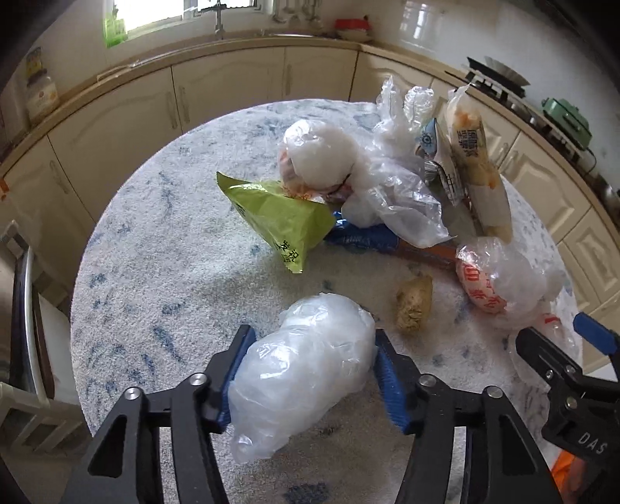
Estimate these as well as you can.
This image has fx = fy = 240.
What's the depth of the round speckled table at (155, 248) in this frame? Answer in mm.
150
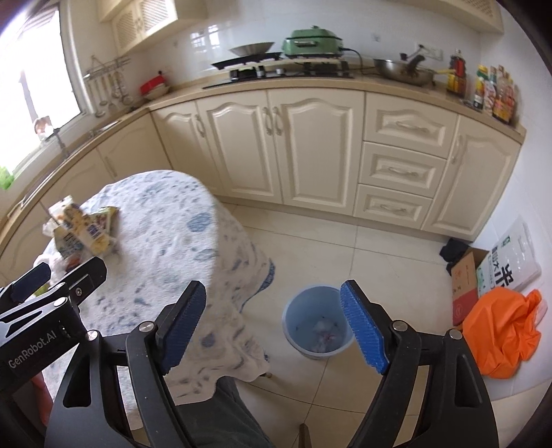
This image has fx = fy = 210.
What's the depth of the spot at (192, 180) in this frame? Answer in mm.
380
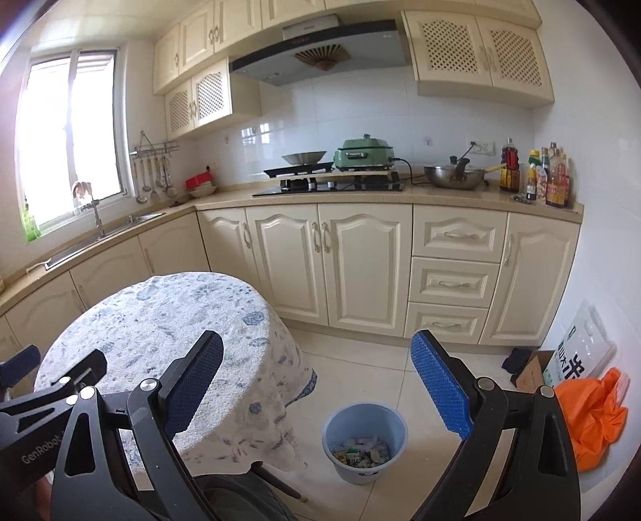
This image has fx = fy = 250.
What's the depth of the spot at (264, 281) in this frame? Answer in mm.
1343
